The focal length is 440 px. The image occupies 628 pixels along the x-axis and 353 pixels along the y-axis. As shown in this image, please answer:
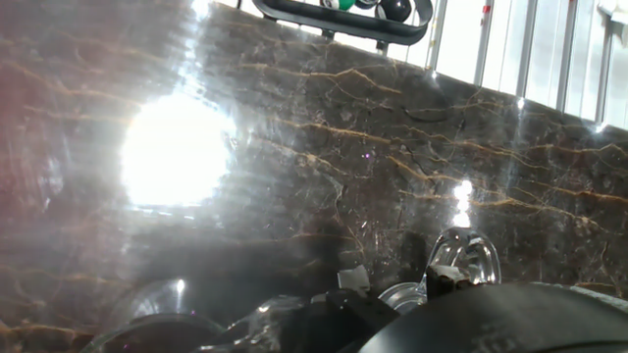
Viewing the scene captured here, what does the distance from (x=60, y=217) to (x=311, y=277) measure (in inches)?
6.58

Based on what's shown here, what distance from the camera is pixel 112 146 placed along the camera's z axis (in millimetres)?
286

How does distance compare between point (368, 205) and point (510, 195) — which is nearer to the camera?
point (368, 205)

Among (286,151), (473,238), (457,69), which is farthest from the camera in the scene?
(457,69)

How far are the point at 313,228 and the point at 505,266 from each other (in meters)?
0.170

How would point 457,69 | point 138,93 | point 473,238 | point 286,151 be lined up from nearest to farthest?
point 473,238
point 138,93
point 286,151
point 457,69

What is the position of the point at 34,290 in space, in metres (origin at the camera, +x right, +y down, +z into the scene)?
(-0.172, 0.067, 0.268)

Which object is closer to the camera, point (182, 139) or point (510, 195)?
point (182, 139)

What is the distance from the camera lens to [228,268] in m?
0.303

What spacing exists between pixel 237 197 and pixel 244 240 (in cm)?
3.0

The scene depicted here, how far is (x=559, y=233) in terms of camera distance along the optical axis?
38.8 cm

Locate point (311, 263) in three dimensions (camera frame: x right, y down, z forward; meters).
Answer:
(-0.007, 0.061, 0.321)

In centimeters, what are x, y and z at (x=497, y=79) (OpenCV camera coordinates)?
(15.1, -8.5, 38.1)

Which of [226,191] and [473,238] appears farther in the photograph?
[226,191]

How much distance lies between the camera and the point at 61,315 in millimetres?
272

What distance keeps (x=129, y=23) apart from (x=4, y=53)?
75 mm

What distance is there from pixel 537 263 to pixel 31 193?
0.380m

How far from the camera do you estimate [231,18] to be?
1.029 ft

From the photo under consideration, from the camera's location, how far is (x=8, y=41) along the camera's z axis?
0.891 feet

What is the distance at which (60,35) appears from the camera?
0.280m

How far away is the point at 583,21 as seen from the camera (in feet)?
1.355

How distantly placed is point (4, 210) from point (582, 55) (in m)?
0.472

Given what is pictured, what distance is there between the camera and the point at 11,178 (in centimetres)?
26.8
